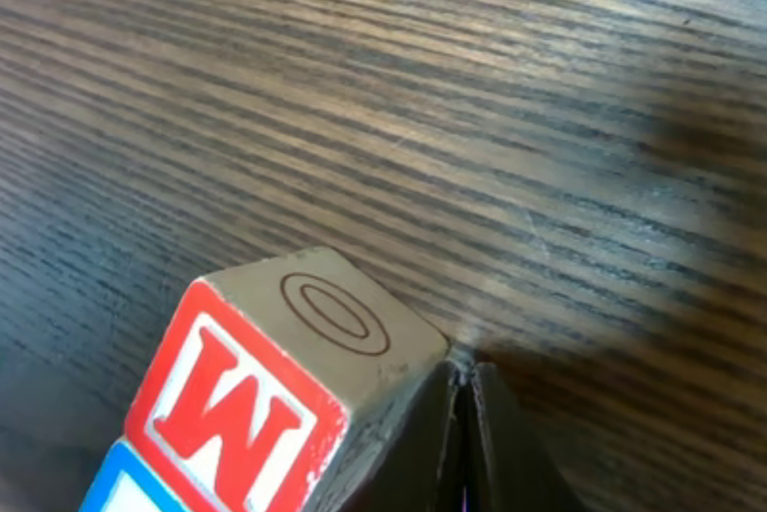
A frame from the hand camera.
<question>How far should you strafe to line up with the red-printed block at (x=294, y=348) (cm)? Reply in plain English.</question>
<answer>Should be 2.2cm to the left.</answer>
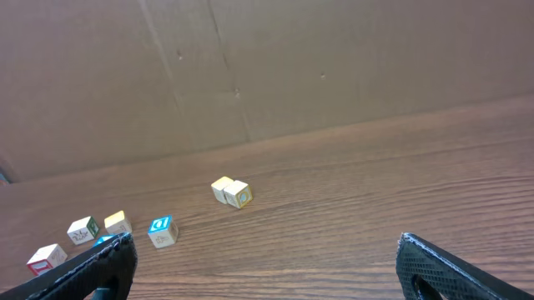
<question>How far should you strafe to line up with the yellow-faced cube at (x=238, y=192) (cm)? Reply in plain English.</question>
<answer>Should be 4.2cm to the left.</answer>
